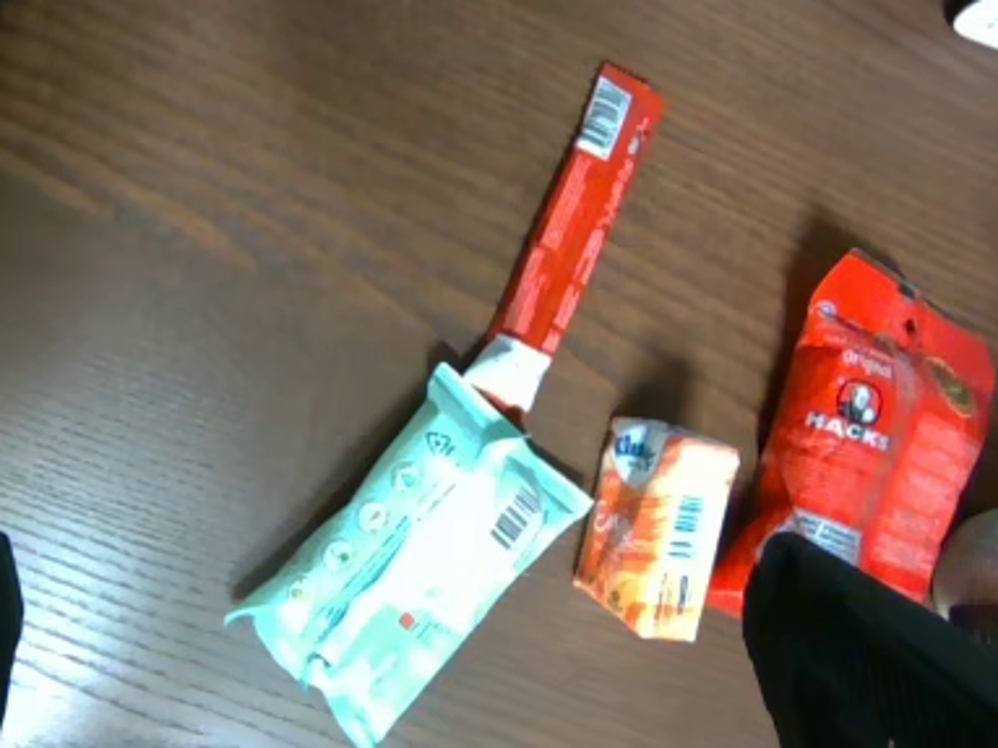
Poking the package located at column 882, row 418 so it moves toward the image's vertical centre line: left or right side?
Right
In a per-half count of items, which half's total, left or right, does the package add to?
Right
